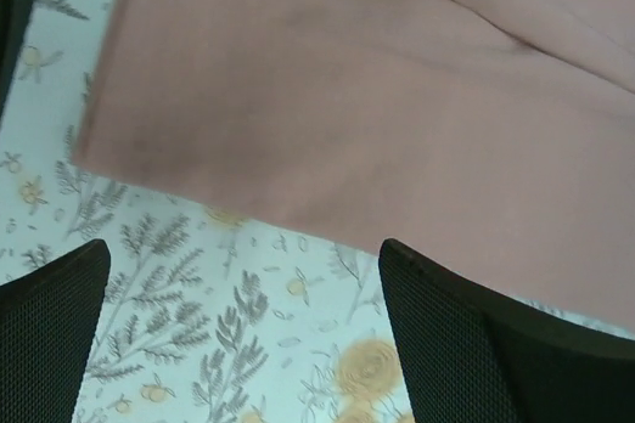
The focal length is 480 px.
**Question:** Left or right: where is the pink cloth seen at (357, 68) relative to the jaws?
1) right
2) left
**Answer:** 1

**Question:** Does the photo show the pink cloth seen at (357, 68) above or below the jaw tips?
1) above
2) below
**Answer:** 1

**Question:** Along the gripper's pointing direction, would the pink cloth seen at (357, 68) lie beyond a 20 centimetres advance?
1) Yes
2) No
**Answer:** 2

